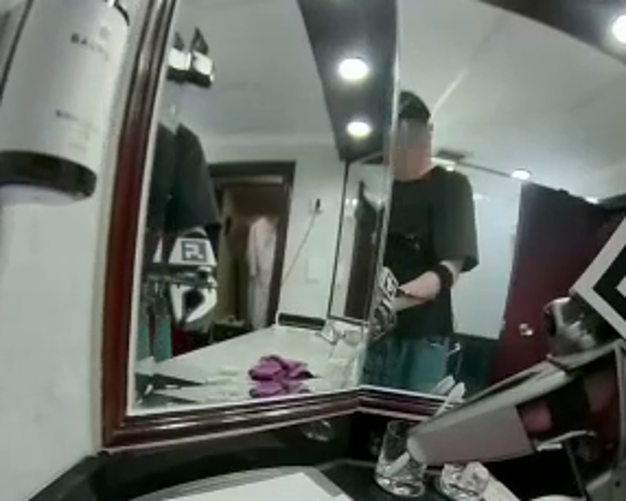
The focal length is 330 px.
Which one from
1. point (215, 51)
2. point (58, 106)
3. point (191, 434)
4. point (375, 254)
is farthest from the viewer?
point (375, 254)

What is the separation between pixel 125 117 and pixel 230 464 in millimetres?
407

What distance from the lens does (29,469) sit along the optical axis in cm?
15.1

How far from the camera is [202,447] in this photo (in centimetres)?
31.7

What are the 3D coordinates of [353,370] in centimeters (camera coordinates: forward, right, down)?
(49.5, 6.8, 18.4)

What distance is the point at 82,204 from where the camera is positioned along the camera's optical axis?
23.2 cm

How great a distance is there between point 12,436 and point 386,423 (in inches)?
19.83

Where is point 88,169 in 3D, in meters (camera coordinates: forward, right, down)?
(0.148, -0.109, -0.048)

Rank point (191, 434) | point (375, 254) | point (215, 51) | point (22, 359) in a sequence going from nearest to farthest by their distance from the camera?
point (22, 359)
point (191, 434)
point (215, 51)
point (375, 254)

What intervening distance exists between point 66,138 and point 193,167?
8.02 inches

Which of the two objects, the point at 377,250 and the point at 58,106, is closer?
the point at 58,106

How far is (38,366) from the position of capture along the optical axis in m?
0.178

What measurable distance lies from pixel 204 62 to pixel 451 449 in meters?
0.410

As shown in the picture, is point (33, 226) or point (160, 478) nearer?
point (33, 226)

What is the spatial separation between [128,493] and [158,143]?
1.223 feet

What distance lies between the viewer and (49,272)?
0.643ft

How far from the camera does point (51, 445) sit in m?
0.179

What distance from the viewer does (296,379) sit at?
16.57 inches

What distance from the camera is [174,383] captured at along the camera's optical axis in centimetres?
30.7

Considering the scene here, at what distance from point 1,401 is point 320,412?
1.294 ft

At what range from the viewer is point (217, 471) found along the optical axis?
0.330 metres

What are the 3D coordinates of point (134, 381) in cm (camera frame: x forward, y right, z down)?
(27.8, -17.8, 12.4)

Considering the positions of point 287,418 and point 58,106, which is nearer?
point 58,106
